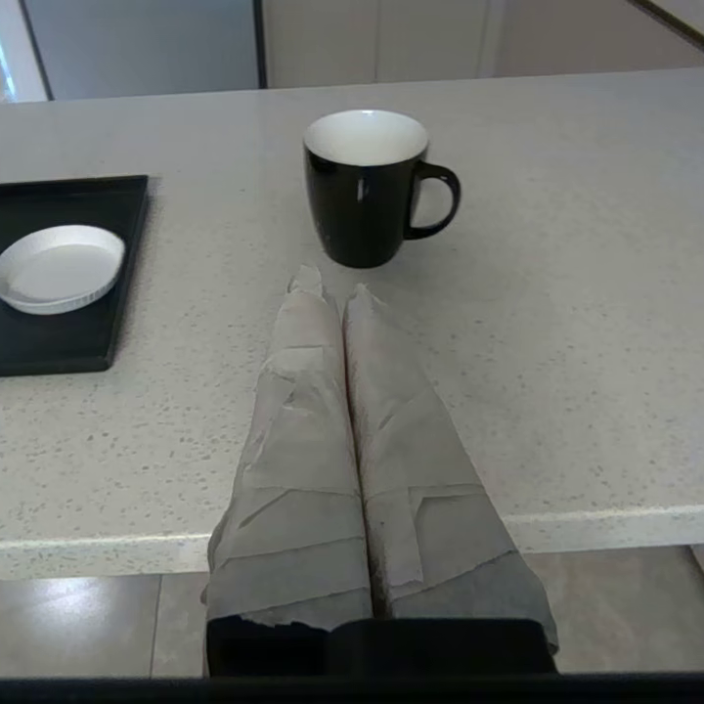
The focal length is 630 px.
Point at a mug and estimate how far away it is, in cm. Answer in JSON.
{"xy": [370, 187], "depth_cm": 43.3}
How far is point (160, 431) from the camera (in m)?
0.380
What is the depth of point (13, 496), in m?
0.352
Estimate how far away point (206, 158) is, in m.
0.601
